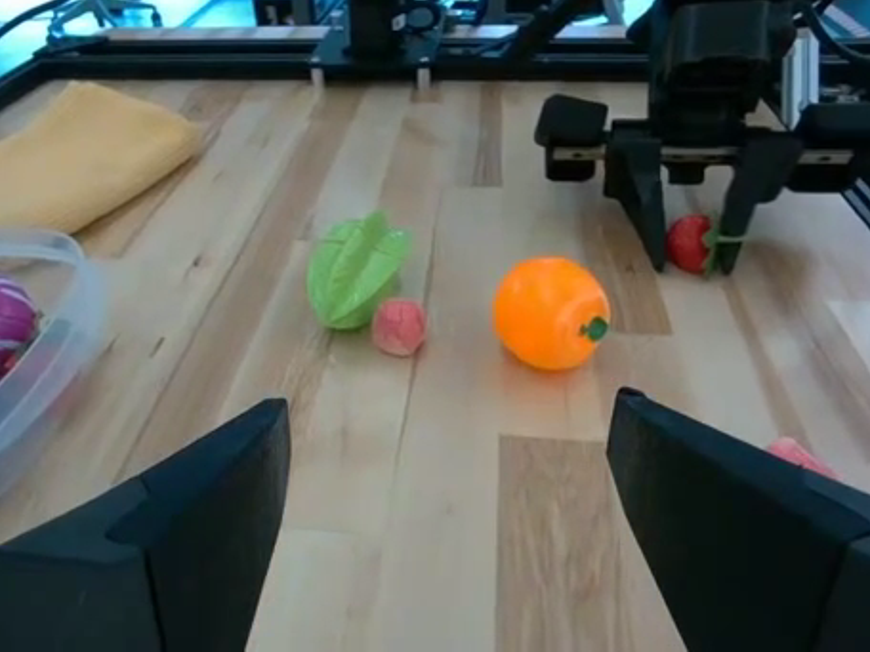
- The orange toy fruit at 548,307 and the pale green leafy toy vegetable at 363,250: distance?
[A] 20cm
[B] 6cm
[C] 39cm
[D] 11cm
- [D] 11cm
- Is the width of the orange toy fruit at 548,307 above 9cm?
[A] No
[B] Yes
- [A] No
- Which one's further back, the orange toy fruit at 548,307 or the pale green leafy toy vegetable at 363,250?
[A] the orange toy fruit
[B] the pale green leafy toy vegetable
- [B] the pale green leafy toy vegetable
